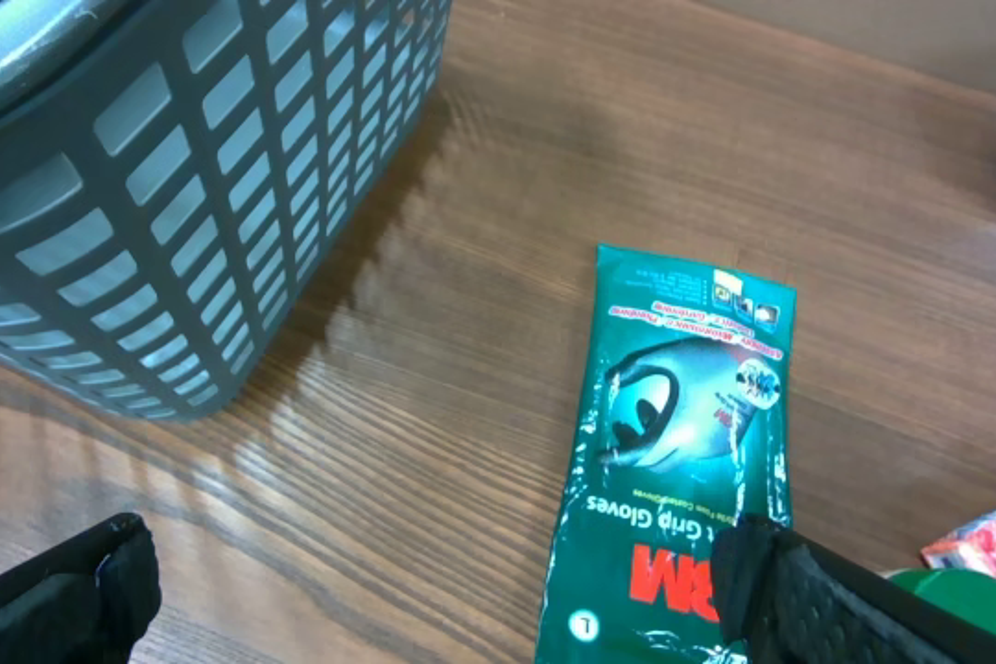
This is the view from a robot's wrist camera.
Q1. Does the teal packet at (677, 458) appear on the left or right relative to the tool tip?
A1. right

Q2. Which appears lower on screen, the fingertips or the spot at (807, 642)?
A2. the spot at (807, 642)

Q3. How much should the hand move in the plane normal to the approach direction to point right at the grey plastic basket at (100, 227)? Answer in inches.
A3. 3.9 inches left and 1.0 inches up

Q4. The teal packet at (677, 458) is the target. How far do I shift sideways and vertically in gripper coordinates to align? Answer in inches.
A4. 5.5 inches right and 5.9 inches down

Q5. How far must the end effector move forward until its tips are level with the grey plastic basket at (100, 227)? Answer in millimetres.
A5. about 96 millimetres

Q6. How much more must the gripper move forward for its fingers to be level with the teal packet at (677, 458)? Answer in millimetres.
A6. about 216 millimetres

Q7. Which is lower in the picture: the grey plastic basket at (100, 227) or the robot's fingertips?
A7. the robot's fingertips

